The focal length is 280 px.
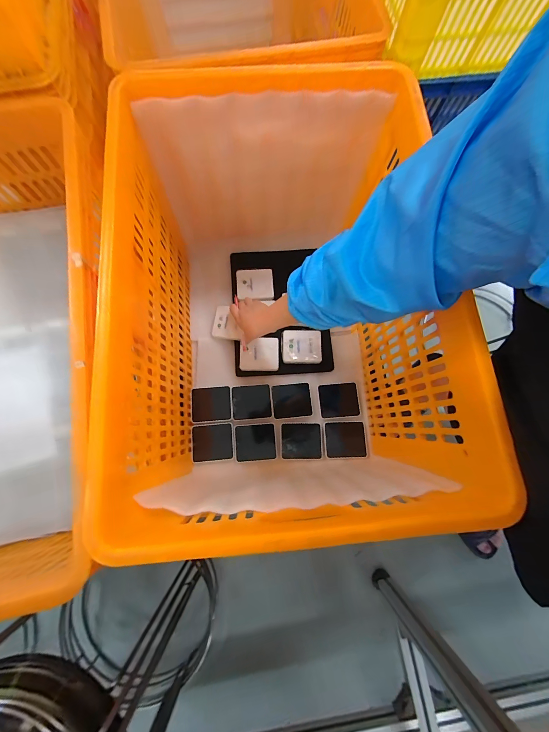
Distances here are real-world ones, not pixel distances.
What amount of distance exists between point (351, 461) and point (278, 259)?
1.852 ft

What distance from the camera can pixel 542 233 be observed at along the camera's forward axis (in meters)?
0.172

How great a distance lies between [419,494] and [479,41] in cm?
91.0

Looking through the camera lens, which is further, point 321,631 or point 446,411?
point 321,631

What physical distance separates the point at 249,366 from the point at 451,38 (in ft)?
2.641

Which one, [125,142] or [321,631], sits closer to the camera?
[125,142]

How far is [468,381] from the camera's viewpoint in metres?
0.371

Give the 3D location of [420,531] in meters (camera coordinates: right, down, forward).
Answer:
(0.149, 0.169, 0.293)

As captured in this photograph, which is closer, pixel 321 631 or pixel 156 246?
pixel 156 246

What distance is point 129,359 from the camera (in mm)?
383

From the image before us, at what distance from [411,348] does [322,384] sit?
0.260m

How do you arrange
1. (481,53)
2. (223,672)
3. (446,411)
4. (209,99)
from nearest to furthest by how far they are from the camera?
(446,411) < (209,99) < (481,53) < (223,672)

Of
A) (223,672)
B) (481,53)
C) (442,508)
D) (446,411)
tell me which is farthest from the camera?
(223,672)

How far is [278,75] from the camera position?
0.428 meters

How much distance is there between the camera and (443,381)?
1.317 feet

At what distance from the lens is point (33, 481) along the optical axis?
48.1 cm

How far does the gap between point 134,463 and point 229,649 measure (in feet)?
2.244

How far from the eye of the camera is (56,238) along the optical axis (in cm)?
51.5

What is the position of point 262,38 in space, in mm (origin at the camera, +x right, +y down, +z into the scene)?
(-39, -1078, 906)

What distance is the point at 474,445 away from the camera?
0.354 meters

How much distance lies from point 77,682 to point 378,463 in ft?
1.830

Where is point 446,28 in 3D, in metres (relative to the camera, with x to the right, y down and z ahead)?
(0.342, -0.675, 0.559)

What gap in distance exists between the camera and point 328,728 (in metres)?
0.625
